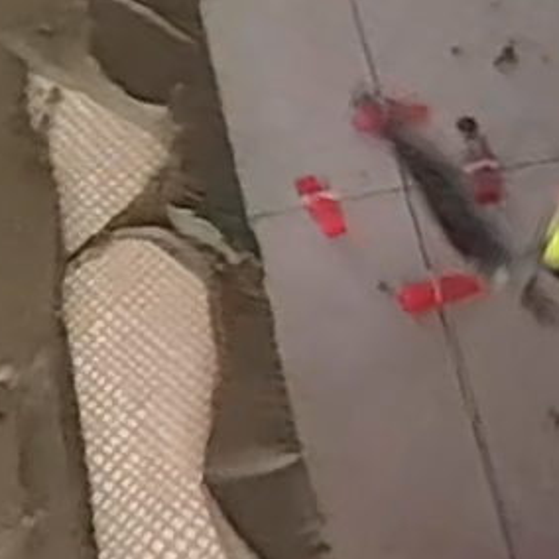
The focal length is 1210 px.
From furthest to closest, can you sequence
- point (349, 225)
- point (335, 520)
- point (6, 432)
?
point (349, 225), point (335, 520), point (6, 432)

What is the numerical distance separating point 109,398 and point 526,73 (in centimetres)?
67.9

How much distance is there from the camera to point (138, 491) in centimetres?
57.5

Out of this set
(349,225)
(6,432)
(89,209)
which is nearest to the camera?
(6,432)

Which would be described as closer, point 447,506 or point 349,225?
point 447,506

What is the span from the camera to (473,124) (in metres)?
1.102

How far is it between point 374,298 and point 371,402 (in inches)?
3.75

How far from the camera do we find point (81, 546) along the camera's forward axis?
565 mm

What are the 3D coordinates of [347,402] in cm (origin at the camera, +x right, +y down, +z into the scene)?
(5.3, 9.5, 95.1)

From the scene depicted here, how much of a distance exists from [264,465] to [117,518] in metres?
0.070

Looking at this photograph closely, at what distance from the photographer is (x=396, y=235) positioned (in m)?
1.041

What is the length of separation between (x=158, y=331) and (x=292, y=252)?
1.439 ft

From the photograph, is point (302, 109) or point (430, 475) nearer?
point (430, 475)

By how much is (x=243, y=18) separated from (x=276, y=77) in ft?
0.263

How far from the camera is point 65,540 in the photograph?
56.6 centimetres

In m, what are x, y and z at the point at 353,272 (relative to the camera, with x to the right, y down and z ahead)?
(0.063, -0.006, 1.027)

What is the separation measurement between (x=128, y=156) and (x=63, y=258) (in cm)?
6.9

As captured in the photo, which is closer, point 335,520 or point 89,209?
point 89,209

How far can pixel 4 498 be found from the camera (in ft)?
1.885

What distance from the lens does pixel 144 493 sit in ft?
1.886

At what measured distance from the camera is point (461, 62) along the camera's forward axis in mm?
1160

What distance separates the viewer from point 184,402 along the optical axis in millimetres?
594

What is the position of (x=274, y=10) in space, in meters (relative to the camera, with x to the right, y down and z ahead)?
(-0.006, -0.267, 1.188)
